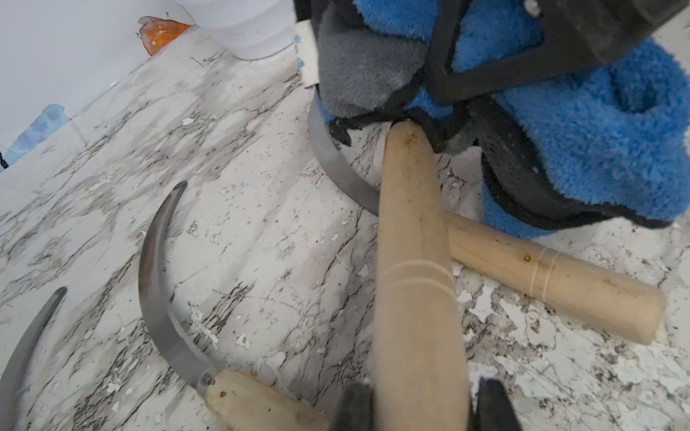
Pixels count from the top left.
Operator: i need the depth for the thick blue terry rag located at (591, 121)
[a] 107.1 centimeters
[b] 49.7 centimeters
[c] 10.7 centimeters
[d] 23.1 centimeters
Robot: [c] 10.7 centimeters
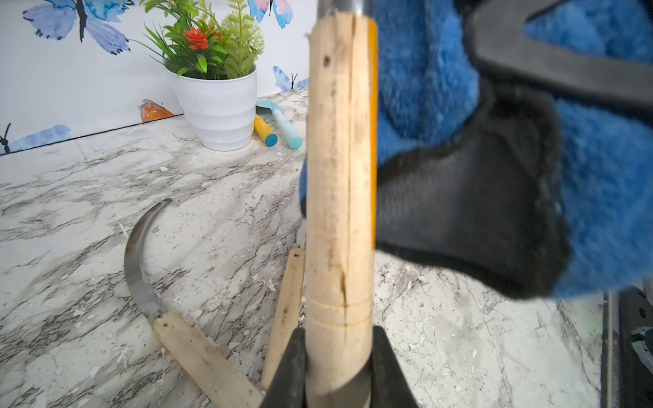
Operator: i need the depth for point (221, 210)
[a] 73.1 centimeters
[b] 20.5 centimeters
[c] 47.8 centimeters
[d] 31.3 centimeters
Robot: [d] 31.3 centimeters
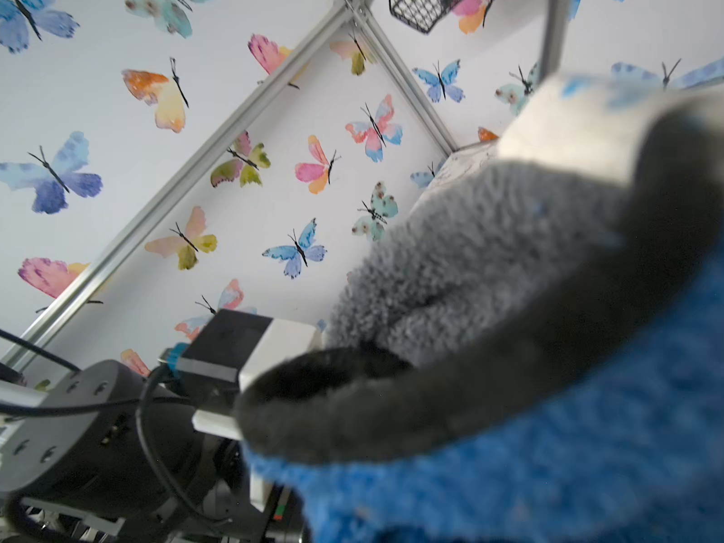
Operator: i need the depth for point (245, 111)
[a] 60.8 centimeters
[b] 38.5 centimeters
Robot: [a] 60.8 centimeters
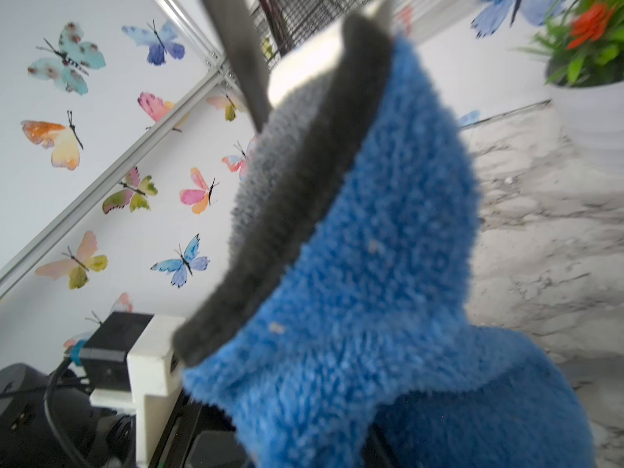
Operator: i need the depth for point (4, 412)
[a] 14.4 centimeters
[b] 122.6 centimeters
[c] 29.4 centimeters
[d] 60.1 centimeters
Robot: [a] 14.4 centimeters
